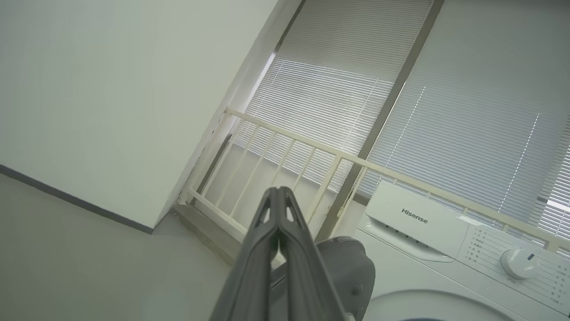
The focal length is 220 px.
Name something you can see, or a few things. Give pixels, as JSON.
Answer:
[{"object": "pale wall", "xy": [111, 89]}, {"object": "cream railing", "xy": [289, 135]}]

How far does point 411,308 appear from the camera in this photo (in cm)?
44.4

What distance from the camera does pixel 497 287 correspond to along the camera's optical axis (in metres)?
0.388

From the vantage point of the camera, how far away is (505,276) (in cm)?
38.7

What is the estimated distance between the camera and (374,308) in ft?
1.569

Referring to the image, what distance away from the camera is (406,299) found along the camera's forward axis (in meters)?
0.454

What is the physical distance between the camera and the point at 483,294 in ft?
1.296

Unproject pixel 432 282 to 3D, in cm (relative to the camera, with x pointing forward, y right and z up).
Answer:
(44.2, 30.6, -23.3)

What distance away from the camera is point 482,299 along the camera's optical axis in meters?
0.392

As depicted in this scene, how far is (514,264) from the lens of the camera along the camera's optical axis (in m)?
0.383

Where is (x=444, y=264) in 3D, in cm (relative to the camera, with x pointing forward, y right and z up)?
(44.4, 33.3, -19.4)
